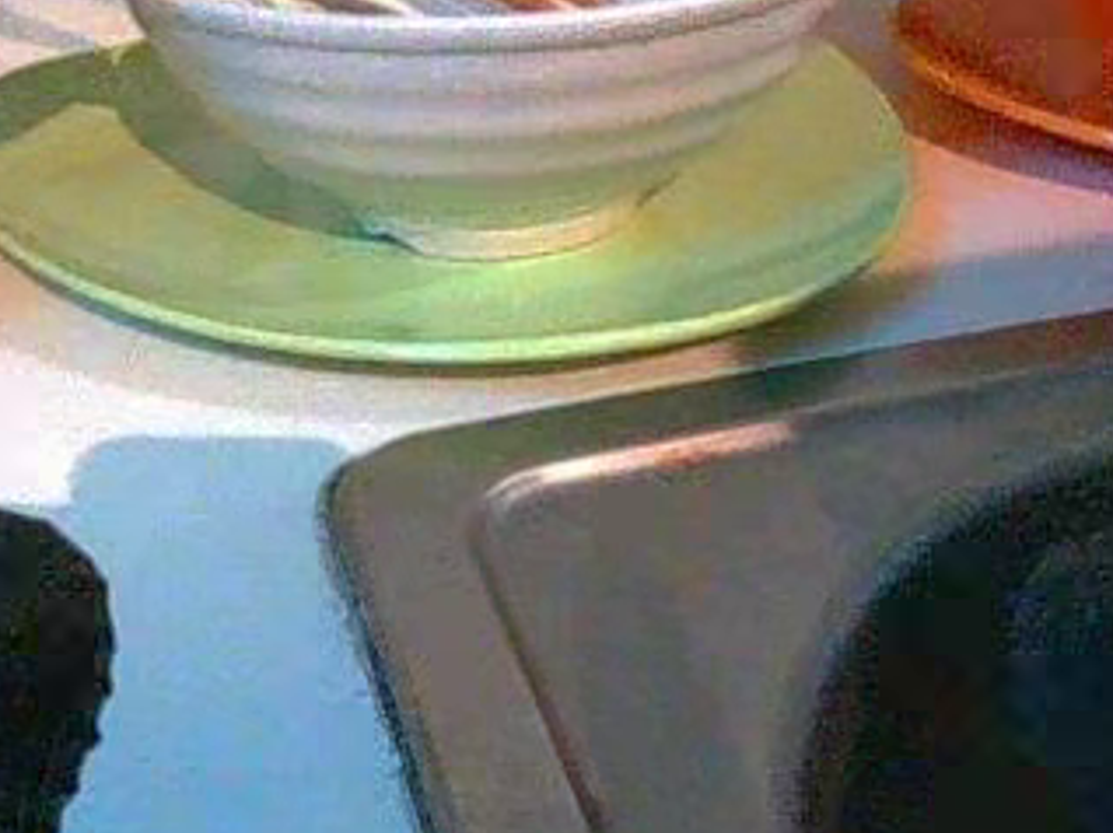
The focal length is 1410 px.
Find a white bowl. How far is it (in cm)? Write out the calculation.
Position in the image: (474, 134)
Opposite edges: (152, 42), (806, 42)
Apparent size = 806 - 152 = 654 px
True size ≈ 11.8 cm
Distance = focal length * true size / apparent size = 1410 * 11.8 / 654 = 25.4 cm
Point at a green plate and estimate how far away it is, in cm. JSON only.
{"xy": [85, 162], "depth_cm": 33.6}
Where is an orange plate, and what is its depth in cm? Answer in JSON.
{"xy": [995, 40], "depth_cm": 37.1}
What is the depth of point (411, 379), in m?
0.266
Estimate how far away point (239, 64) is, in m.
0.241
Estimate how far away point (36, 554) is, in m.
0.094
